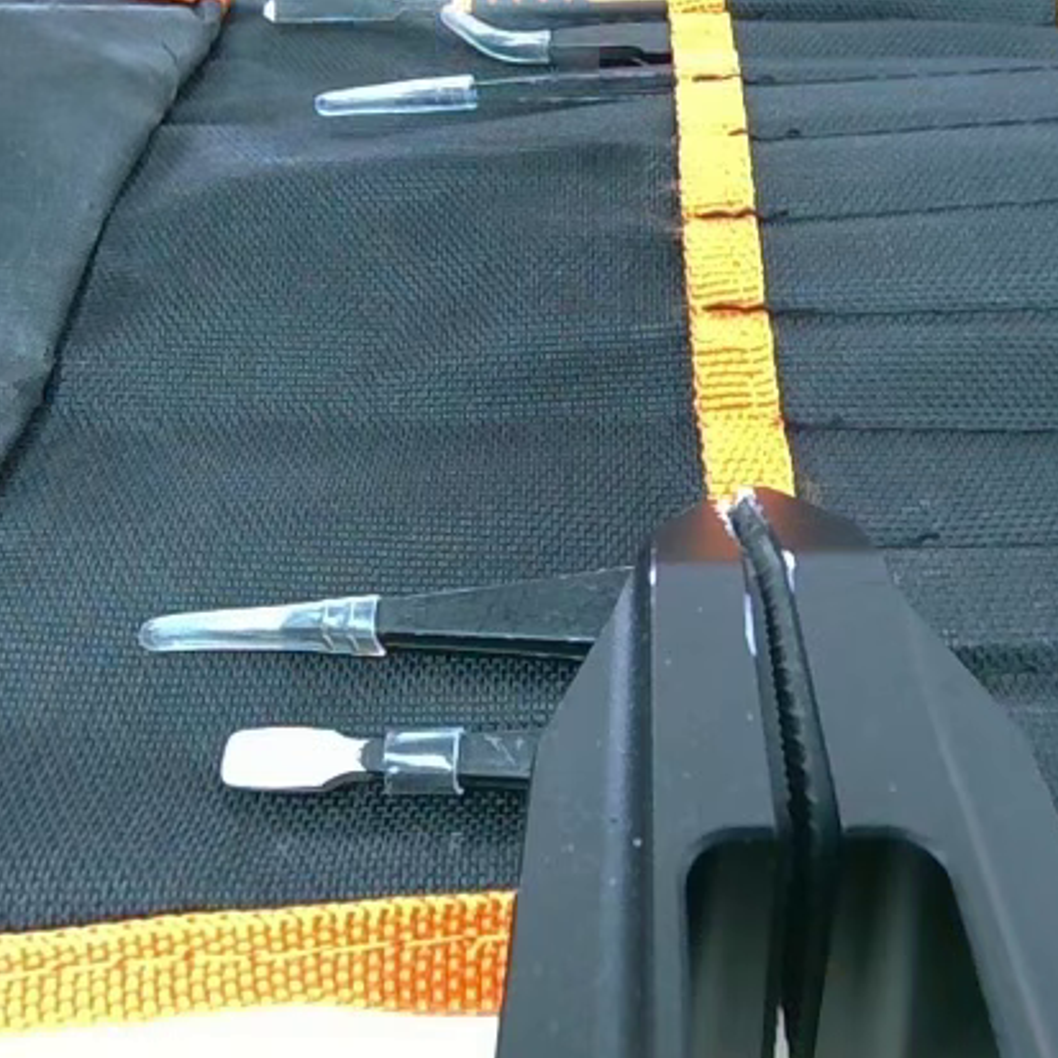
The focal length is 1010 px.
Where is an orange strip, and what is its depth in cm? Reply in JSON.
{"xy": [733, 349], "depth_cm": 12.9}
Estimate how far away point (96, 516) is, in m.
0.12
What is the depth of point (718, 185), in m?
0.15
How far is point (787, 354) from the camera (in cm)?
12.7
